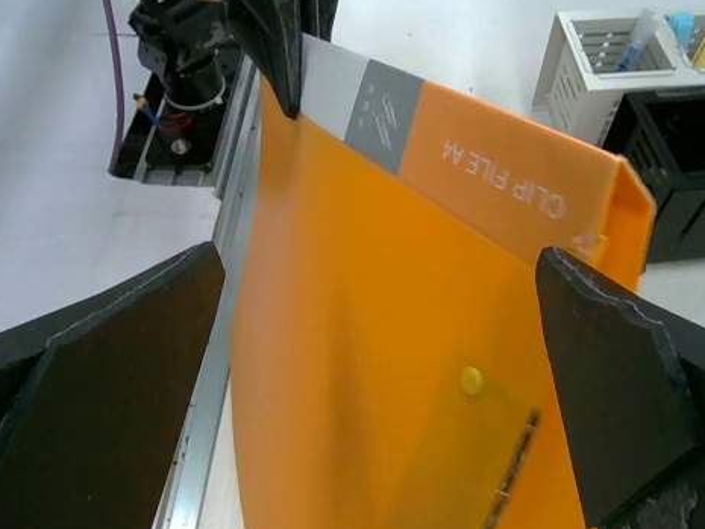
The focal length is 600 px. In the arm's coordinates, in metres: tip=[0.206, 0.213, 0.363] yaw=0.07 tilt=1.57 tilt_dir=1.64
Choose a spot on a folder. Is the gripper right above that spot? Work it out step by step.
Folder: at (419, 431)
Spot straight below the gripper: (373, 378)
Offset right in the picture ≈ 0.015 m
Offset up in the picture ≈ -0.021 m
Picture right, in the arm's axes = (cos(yaw), sin(yaw)) = (cos(0.07), sin(0.07)) = (0.998, 0.070)
Picture up, in the arm's axes = (-sin(yaw), cos(yaw)) = (-0.070, 0.998)
Move = offset right × picture right + offset up × picture up = 0.015 × (0.998, 0.070) + (-0.021) × (-0.070, 0.998) = (0.016, -0.020) m
Target = tip + move = (0.206, 0.213) + (0.016, -0.020) = (0.222, 0.193) m
Distance to move = √(0.016² + (-0.020)²) = 0.026 m
Lined up (within 0.02 m)? 0.026 ≥ 0.02, so no
